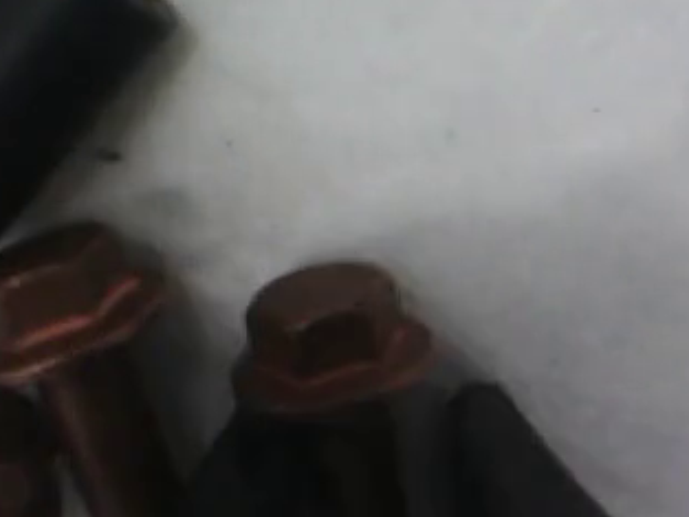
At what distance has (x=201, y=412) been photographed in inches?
4.76

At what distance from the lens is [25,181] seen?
100mm

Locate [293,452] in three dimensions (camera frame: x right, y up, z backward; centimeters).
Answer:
(-0.5, -1.8, -10.5)

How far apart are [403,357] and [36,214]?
4.1 cm

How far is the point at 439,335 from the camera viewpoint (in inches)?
4.69

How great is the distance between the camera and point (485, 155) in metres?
0.11

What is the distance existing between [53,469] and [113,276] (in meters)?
0.02

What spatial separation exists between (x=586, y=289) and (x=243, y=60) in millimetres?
44

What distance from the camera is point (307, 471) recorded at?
0.366 ft

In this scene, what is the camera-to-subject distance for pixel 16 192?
0.10m

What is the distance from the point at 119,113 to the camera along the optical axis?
111mm

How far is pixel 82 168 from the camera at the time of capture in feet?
0.37

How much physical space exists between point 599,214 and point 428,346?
0.02 meters

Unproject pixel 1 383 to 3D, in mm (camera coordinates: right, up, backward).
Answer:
(-34, -12, -111)

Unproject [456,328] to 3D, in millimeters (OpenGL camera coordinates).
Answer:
(12, -8, -119)

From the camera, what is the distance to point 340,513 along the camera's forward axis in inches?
4.36

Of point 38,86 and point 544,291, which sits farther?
point 544,291

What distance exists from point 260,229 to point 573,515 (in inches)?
1.75

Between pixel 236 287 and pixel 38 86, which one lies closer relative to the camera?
pixel 38 86
